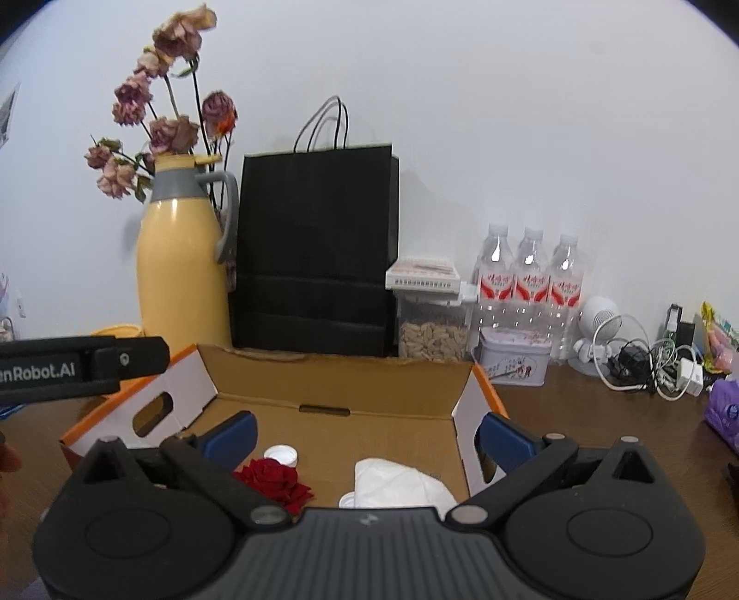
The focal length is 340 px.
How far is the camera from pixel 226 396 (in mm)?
388

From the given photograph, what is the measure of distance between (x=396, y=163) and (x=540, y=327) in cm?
34.9

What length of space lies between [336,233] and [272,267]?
119mm

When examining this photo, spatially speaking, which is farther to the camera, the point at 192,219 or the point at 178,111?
the point at 178,111

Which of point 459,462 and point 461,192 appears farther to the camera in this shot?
point 461,192

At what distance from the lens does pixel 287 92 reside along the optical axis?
1.708ft

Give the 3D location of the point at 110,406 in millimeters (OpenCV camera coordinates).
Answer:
(-219, 63, 225)

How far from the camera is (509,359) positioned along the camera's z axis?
454 millimetres

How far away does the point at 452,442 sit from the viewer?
329mm

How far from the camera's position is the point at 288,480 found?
9.16 inches

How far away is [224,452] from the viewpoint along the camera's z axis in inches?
3.99

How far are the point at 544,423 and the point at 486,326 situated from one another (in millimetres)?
202

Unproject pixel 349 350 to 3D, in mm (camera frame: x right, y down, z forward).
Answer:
(-29, 26, 516)

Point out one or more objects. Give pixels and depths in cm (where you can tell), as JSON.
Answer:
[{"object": "red rose", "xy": [275, 480], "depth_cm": 22.7}, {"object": "small white cap", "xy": [282, 456]}, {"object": "crumpled white tissue", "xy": [397, 483], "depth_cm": 24.6}, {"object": "brown table", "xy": [578, 416], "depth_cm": 37.3}, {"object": "open cardboard box", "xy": [342, 383], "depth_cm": 37.1}]

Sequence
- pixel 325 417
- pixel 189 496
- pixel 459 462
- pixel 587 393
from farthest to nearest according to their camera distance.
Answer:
pixel 587 393 > pixel 325 417 > pixel 459 462 > pixel 189 496

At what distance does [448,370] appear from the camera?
355mm

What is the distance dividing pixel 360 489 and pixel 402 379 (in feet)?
0.483

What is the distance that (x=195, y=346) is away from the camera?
0.370 meters
